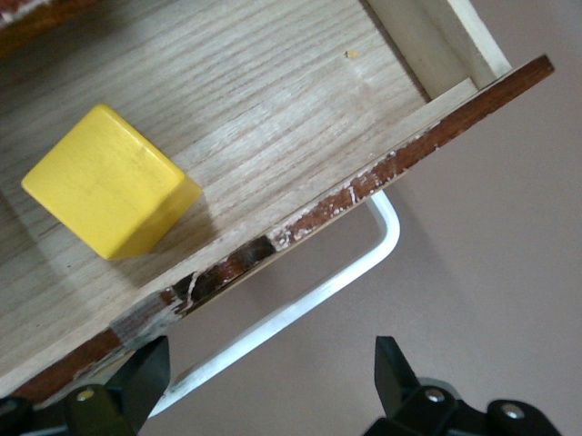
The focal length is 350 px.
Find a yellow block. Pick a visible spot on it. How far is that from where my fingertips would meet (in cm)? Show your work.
Where the fingertips would meet: at (271, 355), depth ~ 16.4 cm
Yellow block: at (109, 182), depth ~ 14.8 cm
Ahead = object depth - fingertip depth = 14.8 - 16.4 = -1.6 cm
Right of the fingertips ~ -6.8 cm
Down from the fingertips ~ -7.9 cm
Total distance = sqrt(ahead**2 + right**2 + down**2) = sqrt((-1.6)**2 + (-6.8)**2 + (-7.9)**2) = 10.5 cm
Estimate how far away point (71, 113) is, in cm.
19.5
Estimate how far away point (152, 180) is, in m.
0.150
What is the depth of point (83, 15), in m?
0.196
